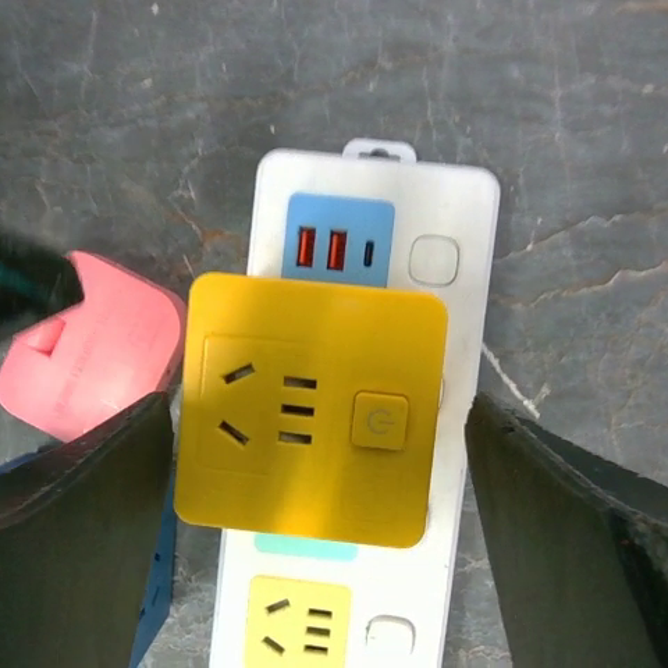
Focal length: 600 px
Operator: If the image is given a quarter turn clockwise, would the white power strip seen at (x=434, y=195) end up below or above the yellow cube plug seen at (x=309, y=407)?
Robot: below
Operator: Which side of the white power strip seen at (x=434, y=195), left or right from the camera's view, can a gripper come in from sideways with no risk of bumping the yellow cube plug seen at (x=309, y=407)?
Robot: right
